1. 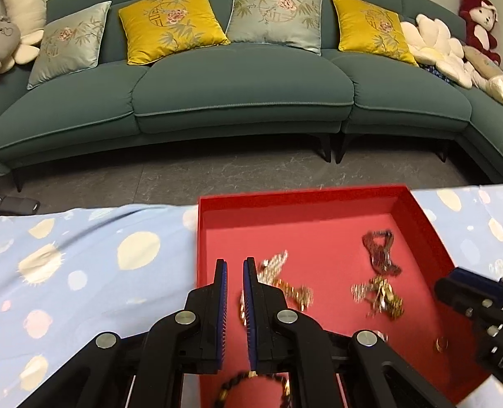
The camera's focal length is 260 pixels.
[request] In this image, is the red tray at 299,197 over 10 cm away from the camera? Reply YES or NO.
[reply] YES.
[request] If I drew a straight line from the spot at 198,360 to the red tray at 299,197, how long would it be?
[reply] Approximately 21.1 cm.
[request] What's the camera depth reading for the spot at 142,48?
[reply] Approximately 81.0 cm.
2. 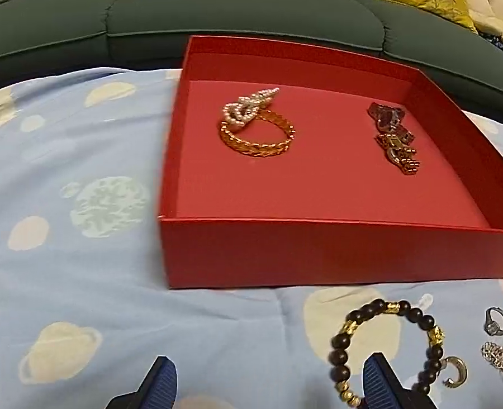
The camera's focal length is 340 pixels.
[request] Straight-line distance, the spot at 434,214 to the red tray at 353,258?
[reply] Approximately 11.3 cm.
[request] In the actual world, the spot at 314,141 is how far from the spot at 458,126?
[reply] Approximately 13.8 cm.
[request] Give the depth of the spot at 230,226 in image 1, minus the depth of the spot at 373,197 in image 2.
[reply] 4.2 cm.
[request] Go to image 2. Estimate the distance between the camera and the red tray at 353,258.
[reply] Approximately 15.7 cm.
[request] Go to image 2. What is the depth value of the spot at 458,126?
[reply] Approximately 27.0 cm.
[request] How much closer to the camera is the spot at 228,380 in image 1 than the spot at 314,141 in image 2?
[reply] 10.3 cm.
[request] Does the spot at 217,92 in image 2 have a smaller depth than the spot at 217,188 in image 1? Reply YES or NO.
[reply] YES.
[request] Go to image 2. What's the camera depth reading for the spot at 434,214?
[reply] Approximately 22.9 cm.
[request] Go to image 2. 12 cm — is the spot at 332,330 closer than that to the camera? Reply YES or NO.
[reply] NO.
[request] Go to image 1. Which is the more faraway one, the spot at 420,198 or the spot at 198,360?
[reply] The spot at 420,198.
